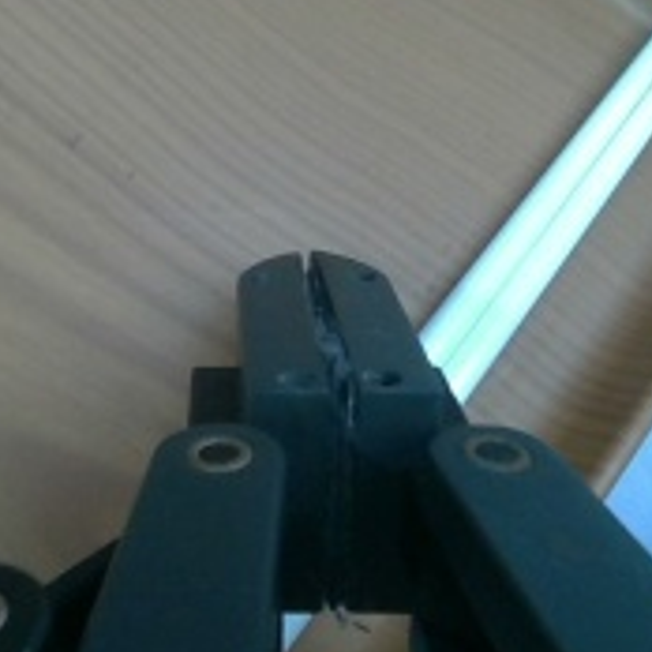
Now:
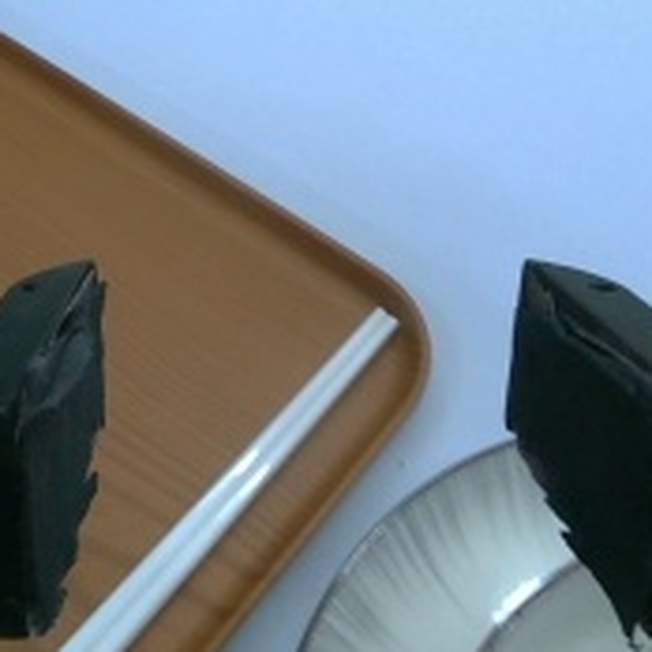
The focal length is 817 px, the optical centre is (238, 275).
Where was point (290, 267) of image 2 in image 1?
out of view
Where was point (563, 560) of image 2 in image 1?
out of view
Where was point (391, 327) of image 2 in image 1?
out of view
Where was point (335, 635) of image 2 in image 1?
out of view
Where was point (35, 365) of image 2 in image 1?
on the gripper
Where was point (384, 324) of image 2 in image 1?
out of view
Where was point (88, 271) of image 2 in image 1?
on the gripper
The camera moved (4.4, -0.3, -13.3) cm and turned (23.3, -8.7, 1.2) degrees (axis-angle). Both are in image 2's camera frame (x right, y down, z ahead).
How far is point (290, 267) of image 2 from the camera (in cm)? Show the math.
Match in image 1: out of view, so can't triangulate
Estimated depth ≈ 26.9 cm
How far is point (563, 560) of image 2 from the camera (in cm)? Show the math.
Match in image 1: out of view, so can't triangulate
Estimated depth ≈ 20.7 cm
